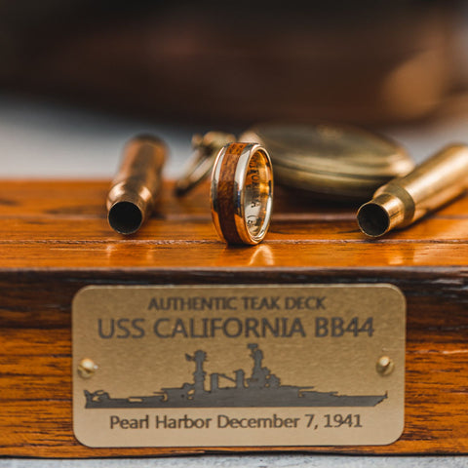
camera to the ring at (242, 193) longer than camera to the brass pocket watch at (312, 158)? no
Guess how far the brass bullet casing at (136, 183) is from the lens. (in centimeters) approximately 27 centimeters
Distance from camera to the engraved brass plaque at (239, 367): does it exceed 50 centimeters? no
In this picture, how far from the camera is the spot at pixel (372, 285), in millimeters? approximately 232 millimeters
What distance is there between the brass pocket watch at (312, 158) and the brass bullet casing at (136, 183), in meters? approximately 0.05 meters
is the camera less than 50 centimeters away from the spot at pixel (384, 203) yes
